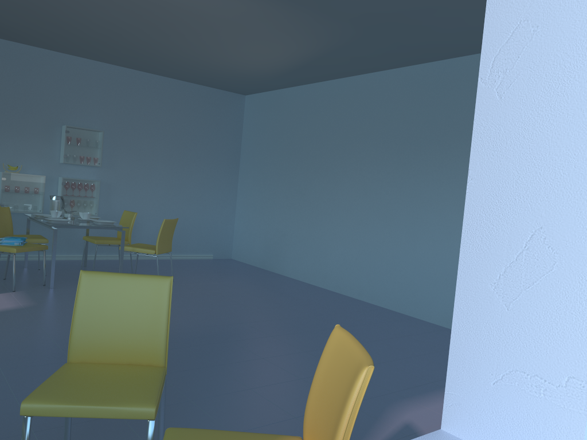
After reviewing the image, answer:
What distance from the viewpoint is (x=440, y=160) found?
4.77m

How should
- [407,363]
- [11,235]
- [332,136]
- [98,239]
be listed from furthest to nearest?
[332,136]
[98,239]
[11,235]
[407,363]

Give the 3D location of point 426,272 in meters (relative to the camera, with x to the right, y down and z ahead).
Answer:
(1.25, 0.50, 4.76)

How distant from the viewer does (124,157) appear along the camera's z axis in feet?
21.9

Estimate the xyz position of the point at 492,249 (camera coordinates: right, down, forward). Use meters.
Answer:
(0.29, 0.04, 0.73)

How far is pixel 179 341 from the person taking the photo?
3.44 metres

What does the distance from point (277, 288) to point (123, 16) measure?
3.13 meters

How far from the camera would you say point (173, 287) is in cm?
524

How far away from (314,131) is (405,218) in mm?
1882

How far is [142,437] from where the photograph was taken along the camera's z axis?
210cm

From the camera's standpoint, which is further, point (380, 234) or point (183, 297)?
point (380, 234)

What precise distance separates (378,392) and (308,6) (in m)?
2.82

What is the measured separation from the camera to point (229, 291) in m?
5.26

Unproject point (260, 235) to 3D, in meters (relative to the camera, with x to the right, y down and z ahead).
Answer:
(-0.47, 0.22, 7.18)

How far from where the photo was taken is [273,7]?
13.0 feet

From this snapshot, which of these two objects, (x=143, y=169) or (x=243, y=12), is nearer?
(x=243, y=12)

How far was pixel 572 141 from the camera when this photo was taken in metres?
0.65

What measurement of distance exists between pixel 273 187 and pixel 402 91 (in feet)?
7.71

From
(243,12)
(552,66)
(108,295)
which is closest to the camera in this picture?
(552,66)

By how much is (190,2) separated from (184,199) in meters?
3.61

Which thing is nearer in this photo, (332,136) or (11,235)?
(11,235)

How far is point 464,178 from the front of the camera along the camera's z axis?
14.9 ft

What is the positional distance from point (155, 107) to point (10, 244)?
2.96 meters
